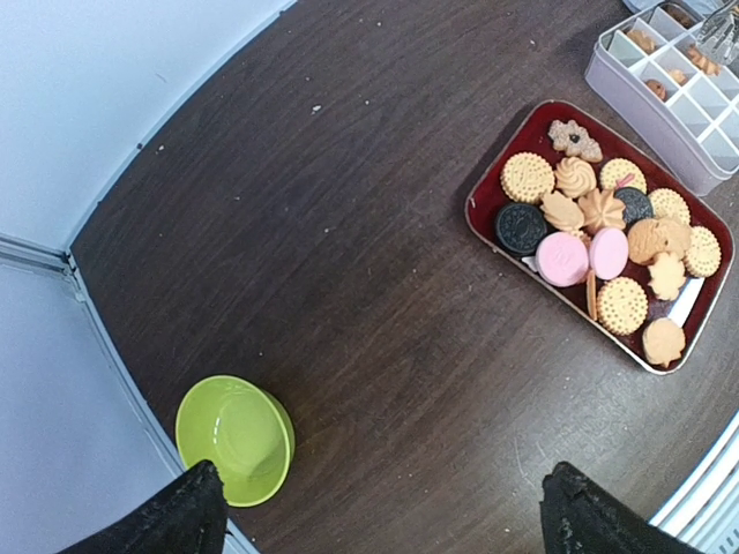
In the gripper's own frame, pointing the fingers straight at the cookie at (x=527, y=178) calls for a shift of 4.9 inches right and 1.8 inches up.
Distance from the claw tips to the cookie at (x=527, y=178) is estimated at 11.6 inches.
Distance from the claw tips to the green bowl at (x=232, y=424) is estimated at 11.1 inches.
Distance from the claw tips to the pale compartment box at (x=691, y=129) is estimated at 16.0 inches.
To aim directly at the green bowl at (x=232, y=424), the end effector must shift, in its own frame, down.
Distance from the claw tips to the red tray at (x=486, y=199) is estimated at 11.1 inches.
